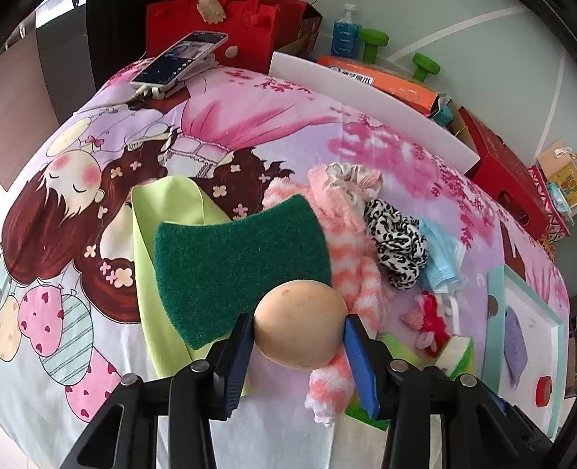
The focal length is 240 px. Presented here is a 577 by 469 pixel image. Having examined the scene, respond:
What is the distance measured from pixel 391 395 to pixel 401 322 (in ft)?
0.474

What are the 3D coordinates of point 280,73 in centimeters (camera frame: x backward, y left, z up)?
(-35.5, 1.6, 27.9)

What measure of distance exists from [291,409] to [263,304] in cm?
8.9

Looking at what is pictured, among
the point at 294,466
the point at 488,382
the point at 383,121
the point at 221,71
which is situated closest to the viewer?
the point at 294,466

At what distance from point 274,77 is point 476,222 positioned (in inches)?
15.89

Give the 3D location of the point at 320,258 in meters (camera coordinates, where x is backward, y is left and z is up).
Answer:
(-0.129, -0.017, -0.012)

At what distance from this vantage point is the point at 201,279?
11.9 cm

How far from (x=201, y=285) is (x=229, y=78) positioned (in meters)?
0.332

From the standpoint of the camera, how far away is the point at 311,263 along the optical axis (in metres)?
0.127

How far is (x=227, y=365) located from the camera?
0.071 metres

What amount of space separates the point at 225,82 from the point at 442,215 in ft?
1.161

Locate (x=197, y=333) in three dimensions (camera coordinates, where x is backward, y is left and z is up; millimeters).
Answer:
(-120, 51, -54)

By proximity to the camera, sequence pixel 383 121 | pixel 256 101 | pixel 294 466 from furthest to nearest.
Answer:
pixel 383 121 > pixel 256 101 > pixel 294 466

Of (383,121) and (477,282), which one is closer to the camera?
(477,282)

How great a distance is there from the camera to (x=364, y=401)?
0.063 meters

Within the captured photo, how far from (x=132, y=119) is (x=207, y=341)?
0.260 metres

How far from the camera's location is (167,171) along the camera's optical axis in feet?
0.662

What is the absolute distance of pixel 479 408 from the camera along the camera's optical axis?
1.55 inches

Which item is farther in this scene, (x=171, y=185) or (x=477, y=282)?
(x=477, y=282)

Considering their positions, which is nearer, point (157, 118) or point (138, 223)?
point (138, 223)

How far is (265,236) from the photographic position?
0.410 feet

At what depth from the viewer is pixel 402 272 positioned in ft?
0.550

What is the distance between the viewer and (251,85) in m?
0.308
